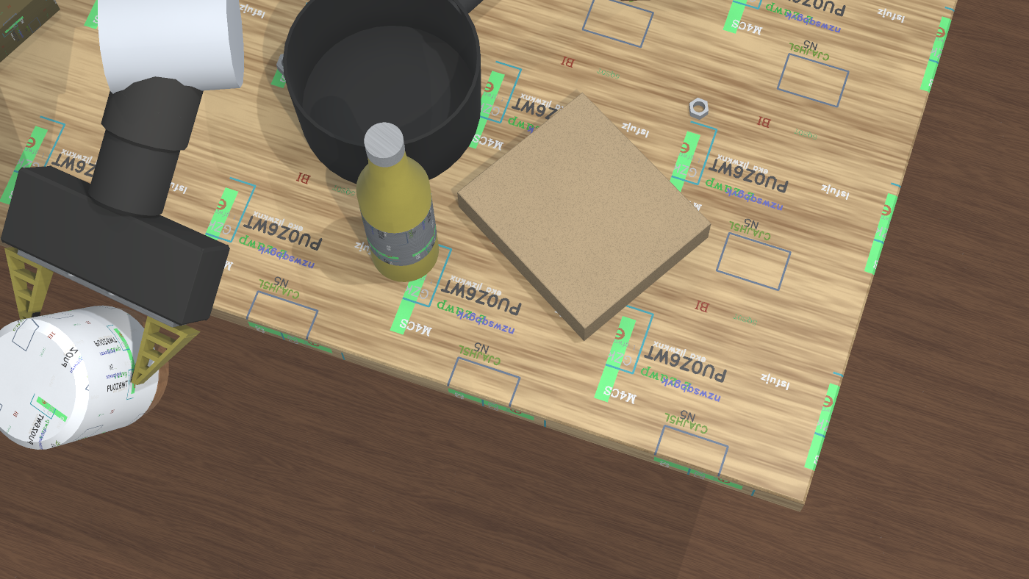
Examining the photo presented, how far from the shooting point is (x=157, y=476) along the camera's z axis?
242.7cm

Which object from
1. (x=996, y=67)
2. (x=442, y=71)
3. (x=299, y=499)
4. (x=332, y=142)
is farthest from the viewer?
(x=996, y=67)

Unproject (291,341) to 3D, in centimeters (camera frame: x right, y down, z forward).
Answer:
(-19.6, 4.6, 163.3)

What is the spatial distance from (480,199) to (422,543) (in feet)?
2.90

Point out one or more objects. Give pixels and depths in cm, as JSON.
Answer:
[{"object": "pot", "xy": [385, 78], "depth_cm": 168.8}, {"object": "bottle", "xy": [396, 207], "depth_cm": 148.2}]

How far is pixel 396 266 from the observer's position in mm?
1589

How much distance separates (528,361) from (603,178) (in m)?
0.17

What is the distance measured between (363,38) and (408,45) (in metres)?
0.04

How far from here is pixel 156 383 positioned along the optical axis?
1.28m

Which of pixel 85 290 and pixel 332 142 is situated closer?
pixel 332 142

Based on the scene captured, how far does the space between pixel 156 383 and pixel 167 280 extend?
10.1 cm

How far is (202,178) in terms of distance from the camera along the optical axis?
1.66 meters

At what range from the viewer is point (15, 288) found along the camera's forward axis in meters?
1.27

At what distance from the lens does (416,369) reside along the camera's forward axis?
1.60m

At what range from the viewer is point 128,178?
3.967 ft

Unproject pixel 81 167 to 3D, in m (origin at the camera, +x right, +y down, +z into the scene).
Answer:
(-0.388, -0.109, 1.667)

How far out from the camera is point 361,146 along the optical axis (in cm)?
156.7

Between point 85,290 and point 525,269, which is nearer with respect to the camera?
point 525,269
